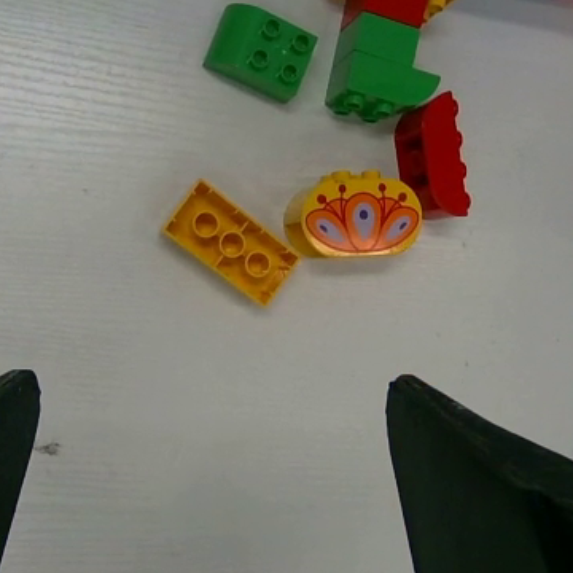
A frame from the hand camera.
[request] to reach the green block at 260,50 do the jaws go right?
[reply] Yes
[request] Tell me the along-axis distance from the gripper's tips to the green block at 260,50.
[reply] 203 mm
